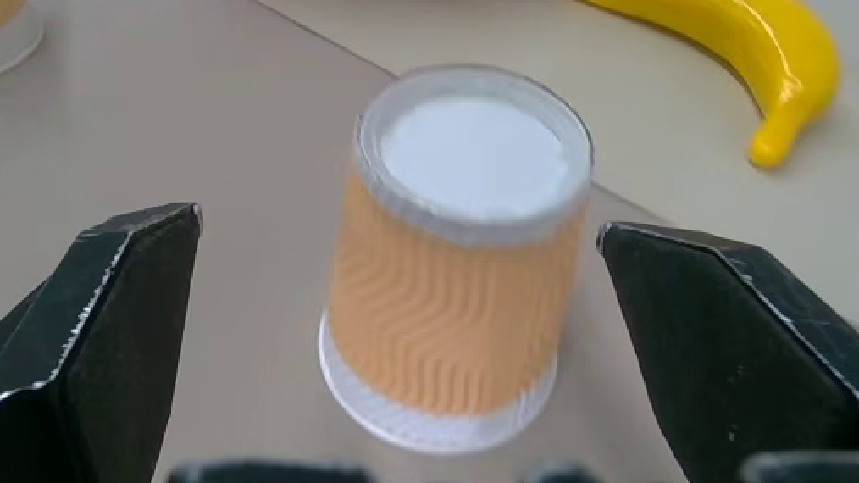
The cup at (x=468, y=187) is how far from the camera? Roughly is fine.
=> Close to 14 cm.
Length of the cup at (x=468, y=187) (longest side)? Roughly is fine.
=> 10 cm end to end.
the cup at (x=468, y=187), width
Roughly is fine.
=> Just about 6 cm.
